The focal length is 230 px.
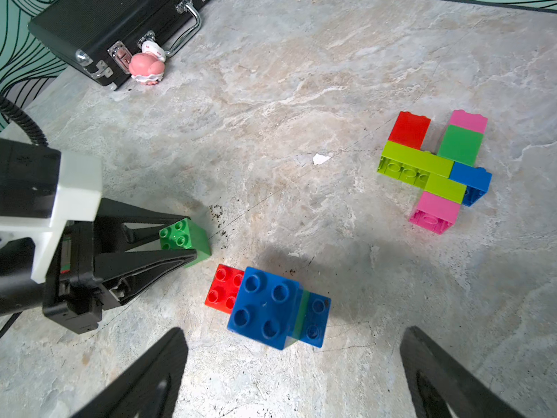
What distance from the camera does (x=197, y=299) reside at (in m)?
0.25

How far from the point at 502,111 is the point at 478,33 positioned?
0.14m

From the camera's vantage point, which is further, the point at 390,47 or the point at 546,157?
the point at 390,47

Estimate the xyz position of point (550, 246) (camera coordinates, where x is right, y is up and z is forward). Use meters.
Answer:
(0.254, -0.033, 0.208)

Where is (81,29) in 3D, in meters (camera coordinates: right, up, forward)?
(-0.318, 0.271, 0.391)

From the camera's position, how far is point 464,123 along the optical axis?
23.7cm

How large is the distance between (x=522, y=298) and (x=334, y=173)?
0.664ft

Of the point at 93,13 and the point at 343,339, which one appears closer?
the point at 343,339

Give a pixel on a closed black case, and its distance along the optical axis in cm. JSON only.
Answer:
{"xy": [92, 28], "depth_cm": 38.6}

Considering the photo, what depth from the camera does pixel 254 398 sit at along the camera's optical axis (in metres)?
0.21

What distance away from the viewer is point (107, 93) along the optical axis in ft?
1.38

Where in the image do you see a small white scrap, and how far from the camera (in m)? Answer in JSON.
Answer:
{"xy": [321, 157], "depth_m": 0.291}

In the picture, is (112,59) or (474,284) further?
(112,59)

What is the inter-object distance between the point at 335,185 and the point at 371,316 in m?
0.13

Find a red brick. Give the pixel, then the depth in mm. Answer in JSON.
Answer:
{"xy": [223, 287], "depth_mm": 194}

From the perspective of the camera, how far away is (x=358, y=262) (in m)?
0.23

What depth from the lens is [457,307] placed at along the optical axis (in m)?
0.20

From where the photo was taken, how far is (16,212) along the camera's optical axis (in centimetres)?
14.5

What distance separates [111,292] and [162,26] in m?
0.44

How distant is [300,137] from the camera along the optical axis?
0.31 meters
